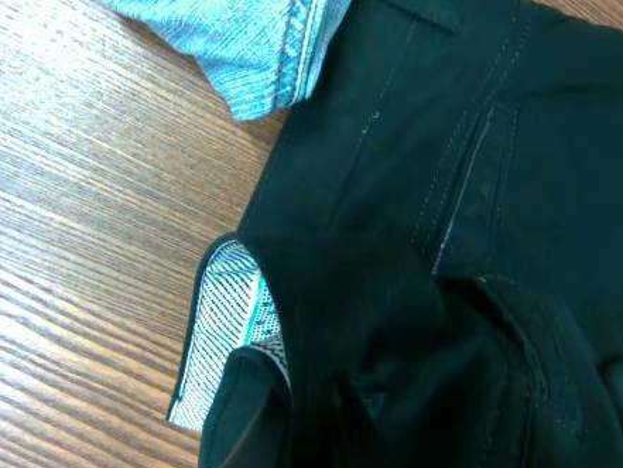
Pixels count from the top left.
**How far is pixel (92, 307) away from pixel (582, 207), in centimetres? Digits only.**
23.5

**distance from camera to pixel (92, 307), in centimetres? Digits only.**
19.9

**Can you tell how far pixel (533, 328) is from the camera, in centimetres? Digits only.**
21.9

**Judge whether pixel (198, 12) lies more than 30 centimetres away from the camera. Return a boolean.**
False

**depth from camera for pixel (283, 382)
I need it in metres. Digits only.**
0.085

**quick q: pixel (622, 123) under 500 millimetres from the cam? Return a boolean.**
True

